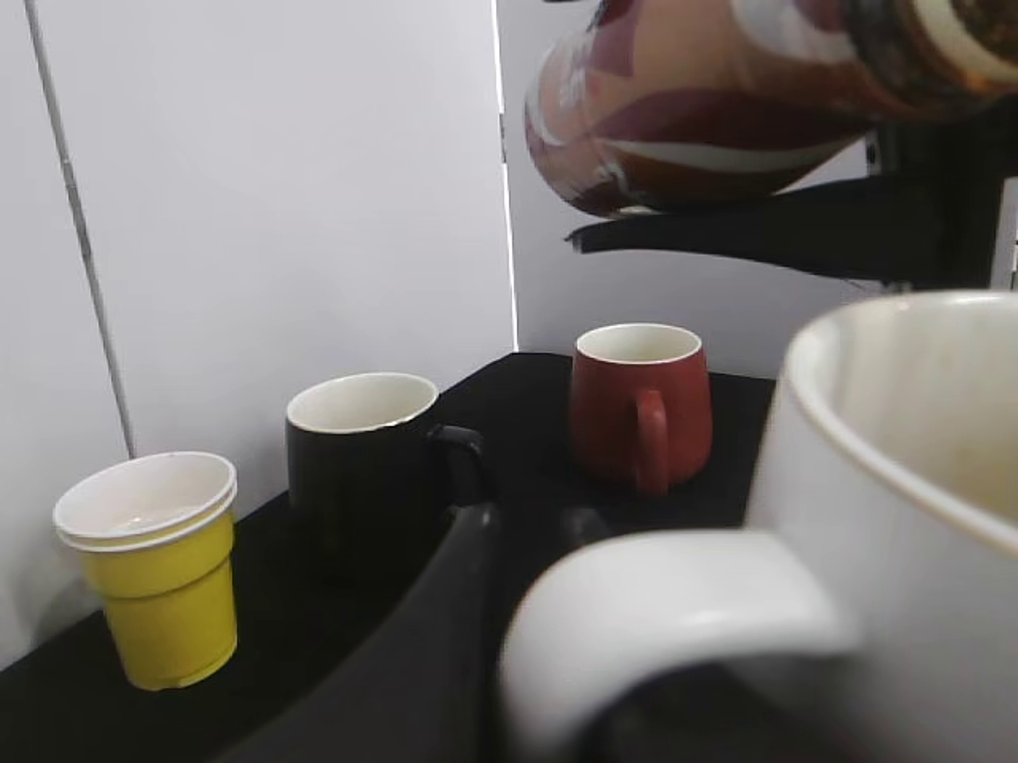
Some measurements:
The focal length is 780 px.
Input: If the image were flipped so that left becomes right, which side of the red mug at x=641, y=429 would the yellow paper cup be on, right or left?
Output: right
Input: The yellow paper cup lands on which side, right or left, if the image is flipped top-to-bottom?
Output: left
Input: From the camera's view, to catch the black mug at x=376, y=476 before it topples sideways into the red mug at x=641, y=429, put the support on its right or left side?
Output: right
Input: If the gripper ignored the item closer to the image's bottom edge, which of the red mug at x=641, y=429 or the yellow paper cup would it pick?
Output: the red mug
